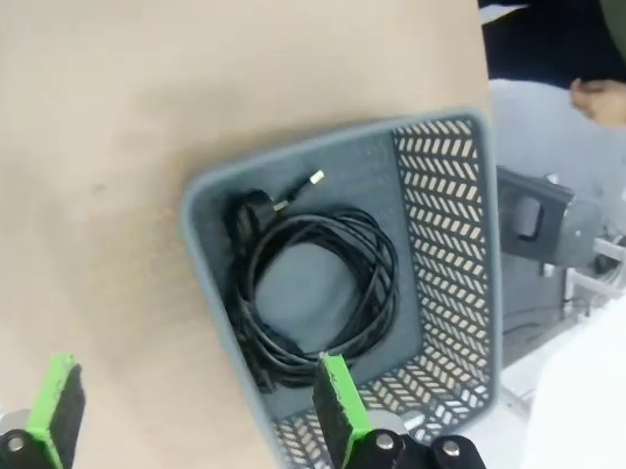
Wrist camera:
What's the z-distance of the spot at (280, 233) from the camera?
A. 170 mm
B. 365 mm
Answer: B
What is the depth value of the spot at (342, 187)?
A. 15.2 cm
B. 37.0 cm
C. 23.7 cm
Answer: B
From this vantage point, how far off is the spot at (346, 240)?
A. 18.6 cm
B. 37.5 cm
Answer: B
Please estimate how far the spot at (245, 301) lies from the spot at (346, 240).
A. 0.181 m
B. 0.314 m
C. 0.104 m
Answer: C
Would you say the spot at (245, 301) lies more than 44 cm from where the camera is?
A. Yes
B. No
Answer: B
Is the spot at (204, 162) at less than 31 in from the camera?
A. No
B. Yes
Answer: B
